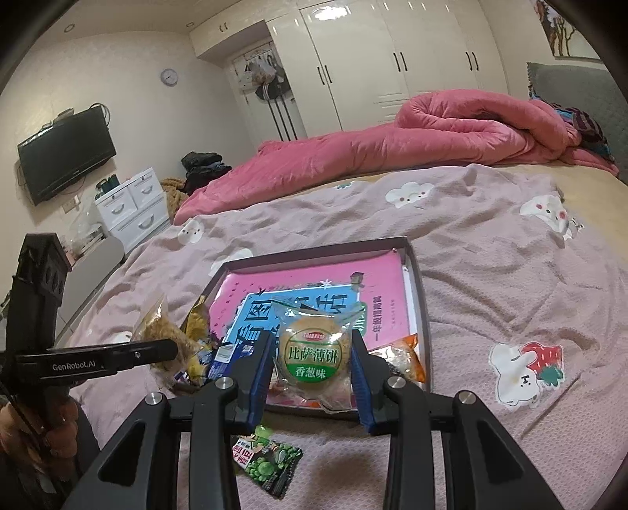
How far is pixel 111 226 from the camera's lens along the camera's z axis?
3.494ft

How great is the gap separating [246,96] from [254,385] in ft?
12.08

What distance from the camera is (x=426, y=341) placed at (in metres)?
0.18

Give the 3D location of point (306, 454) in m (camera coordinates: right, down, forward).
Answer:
(-0.004, 0.152, 0.161)

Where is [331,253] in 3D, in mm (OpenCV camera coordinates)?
(30, -31, 345)

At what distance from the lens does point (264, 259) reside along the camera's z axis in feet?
1.24

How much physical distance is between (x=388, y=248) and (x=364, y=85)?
95.90 inches

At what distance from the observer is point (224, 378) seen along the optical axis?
78 mm

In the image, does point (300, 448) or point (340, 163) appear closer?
point (300, 448)

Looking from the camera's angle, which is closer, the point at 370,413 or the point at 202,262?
the point at 370,413

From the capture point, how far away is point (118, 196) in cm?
109.6

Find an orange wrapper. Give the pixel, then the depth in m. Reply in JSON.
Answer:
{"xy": [408, 353], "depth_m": 0.182}

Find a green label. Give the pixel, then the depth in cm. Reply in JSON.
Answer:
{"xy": [313, 357], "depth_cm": 10.2}

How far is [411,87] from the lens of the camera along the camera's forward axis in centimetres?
170.6

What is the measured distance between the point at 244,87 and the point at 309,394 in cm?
365.7

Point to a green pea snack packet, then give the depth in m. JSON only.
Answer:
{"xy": [267, 467], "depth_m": 0.145}

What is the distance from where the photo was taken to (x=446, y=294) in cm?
23.6

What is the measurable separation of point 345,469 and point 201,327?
0.20m

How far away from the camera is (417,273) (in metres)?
0.25
